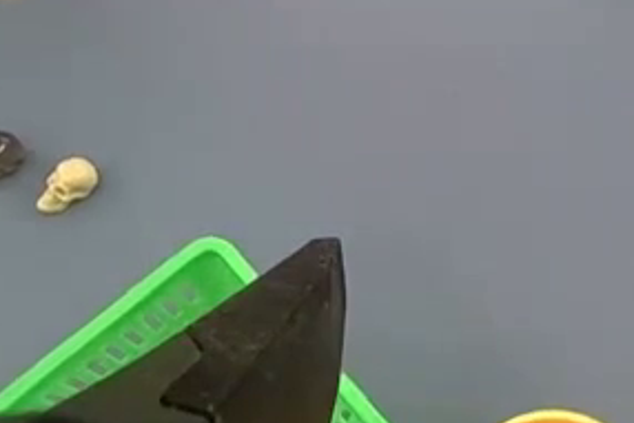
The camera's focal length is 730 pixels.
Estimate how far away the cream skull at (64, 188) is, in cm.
28.6
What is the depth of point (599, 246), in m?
0.29
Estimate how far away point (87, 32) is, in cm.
31.9
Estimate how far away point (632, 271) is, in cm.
29.0
